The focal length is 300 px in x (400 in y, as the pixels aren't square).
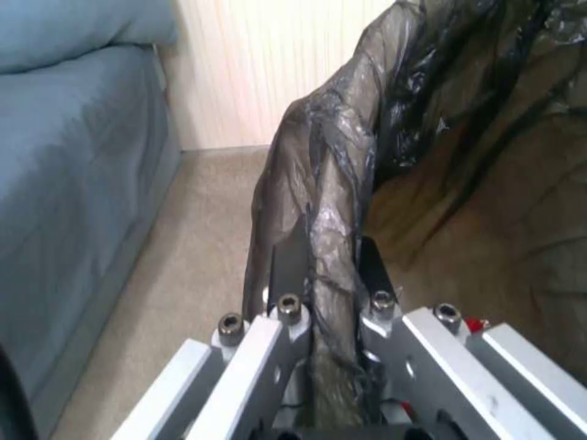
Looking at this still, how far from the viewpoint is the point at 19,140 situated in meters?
0.442

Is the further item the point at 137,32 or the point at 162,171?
the point at 162,171

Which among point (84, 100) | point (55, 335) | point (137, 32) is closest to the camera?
point (55, 335)

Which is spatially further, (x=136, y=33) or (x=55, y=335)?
(x=136, y=33)

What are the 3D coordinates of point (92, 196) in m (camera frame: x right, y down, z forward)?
(-0.343, -0.036, 0.517)

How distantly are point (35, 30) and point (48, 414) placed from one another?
0.520 meters

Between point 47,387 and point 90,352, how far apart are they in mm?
115

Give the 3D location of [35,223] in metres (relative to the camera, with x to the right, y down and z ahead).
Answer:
(-0.356, 0.000, 0.416)

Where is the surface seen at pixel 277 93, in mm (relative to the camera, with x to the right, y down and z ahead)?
(-38, -267, 817)

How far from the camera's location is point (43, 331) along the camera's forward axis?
1.391 feet

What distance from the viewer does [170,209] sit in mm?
794

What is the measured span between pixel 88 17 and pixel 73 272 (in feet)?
1.247

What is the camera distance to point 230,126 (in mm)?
880

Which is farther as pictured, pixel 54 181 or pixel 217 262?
pixel 217 262

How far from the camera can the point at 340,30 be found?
2.352 feet

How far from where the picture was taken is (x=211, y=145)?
36.16 inches

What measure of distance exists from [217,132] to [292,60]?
279 millimetres

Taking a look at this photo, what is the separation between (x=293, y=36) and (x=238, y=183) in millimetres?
316

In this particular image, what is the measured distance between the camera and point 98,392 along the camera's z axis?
53.5 centimetres

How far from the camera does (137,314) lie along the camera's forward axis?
62.5cm

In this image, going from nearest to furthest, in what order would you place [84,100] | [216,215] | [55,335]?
[55,335]
[84,100]
[216,215]

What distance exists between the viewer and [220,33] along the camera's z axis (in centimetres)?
73.2

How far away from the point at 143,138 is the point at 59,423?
1.417 feet
